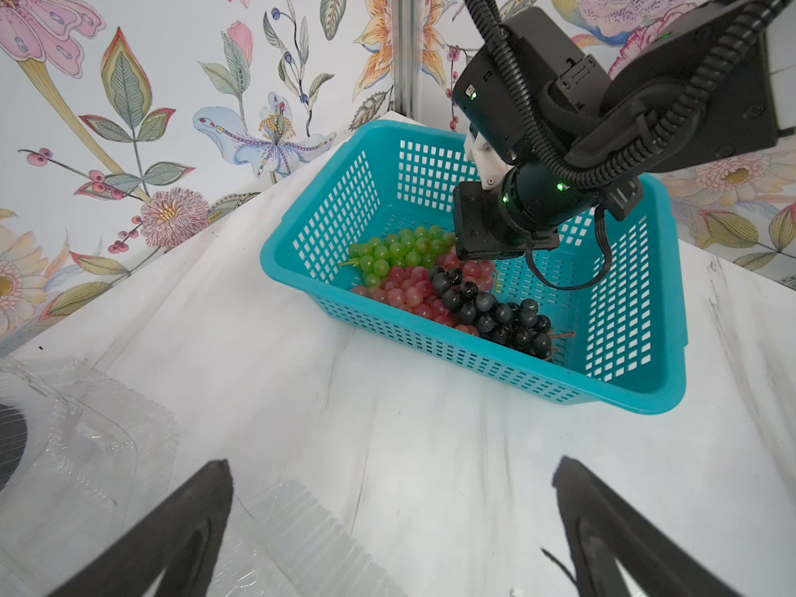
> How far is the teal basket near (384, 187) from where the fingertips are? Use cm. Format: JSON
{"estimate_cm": 42.0}
